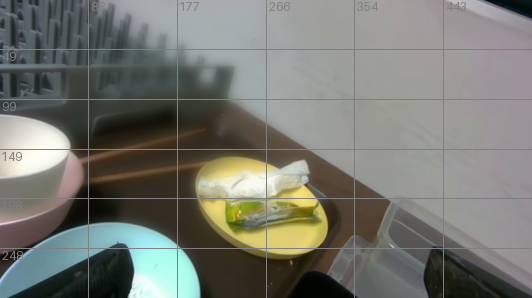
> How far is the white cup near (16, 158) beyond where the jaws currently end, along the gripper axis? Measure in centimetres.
About 17.7 cm
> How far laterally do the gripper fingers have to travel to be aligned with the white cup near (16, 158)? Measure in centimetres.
Left by 24.1 cm
